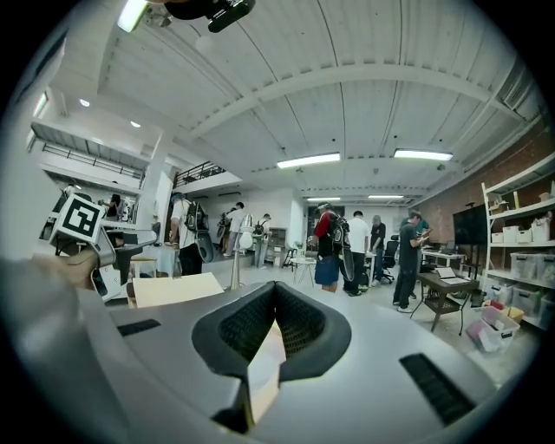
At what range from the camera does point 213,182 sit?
451.1 cm

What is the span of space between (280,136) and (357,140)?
4.757 feet

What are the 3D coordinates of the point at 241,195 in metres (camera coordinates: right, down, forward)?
(-1.478, -0.959, 5.113)

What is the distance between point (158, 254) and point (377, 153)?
426.4cm

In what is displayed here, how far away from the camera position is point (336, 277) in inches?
64.56

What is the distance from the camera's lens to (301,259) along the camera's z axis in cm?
214.2

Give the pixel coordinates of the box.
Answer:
[265, 365]

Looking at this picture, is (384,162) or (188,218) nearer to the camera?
(188,218)

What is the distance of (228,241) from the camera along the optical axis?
3.913 metres

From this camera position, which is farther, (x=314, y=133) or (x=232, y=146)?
(x=232, y=146)

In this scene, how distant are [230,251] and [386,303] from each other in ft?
13.247

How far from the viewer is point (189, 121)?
1.745 metres

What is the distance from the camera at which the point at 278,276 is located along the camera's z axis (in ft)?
10.202

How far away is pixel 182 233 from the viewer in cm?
155.8

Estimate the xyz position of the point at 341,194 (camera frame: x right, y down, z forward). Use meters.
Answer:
(2.290, -0.896, 4.441)

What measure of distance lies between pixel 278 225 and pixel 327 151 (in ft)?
8.858

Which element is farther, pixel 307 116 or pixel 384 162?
pixel 384 162

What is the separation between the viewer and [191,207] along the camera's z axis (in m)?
1.640
